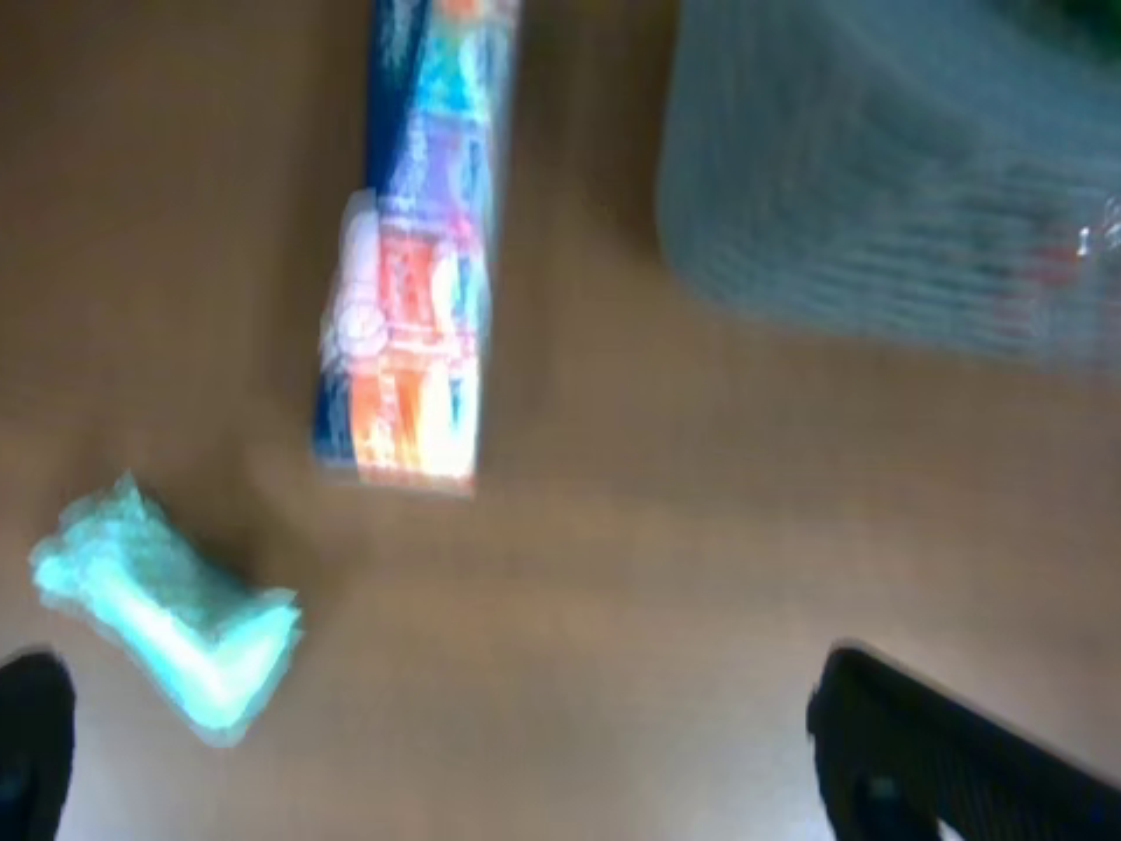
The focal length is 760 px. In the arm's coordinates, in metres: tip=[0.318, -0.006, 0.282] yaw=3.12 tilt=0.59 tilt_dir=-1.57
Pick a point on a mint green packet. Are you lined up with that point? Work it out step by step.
Mint green packet: at (206, 631)
Spot straight below the gripper: (474, 567)
Gap right in the image ≈ -0.119 m
Gap up in the image ≈ -0.028 m
Image right, in the arm's axes = (cos(yaw), sin(yaw)) = (cos(3.12), sin(3.12)) = (-1.000, 0.022)
Image up, in the arm's axes = (-sin(yaw), cos(yaw)) = (-0.022, -1.000)
Move = gap right × image right + gap up × image up = -0.119 × (-1.000, 0.022) + (-0.028) × (-0.022, -1.000) = (0.120, 0.025) m
New position = tip + move = (0.318, -0.006) + (0.120, 0.025) = (0.438, 0.019) m
Length of the move = √(0.120² + 0.025²) = 0.123 m
Lined up (within 0.02 m)? 0.123 ≥ 0.02, so no
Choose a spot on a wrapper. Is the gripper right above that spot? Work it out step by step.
Wrapper: at (405, 342)
Spot straight below the gripper: (474, 567)
Gap right in the image ≈ -0.032 m
Gap up in the image ≈ 0.102 m
Image right, in the arm's axes = (cos(yaw), sin(yaw)) = (cos(3.12), sin(3.12)) = (-1.000, 0.022)
Image up, in the arm's axes = (-sin(yaw), cos(yaw)) = (-0.022, -1.000)
Move = gap right × image right + gap up × image up = -0.032 × (-1.000, 0.022) + 0.102 × (-0.022, -1.000) = (0.030, -0.103) m
New position = tip + move = (0.318, -0.006) + (0.030, -0.103) = (0.348, -0.109) m
Length of the move = √(0.030² + (-0.103)²) = 0.107 m
Lined up (within 0.02 m)? 0.107 ≥ 0.02, so no
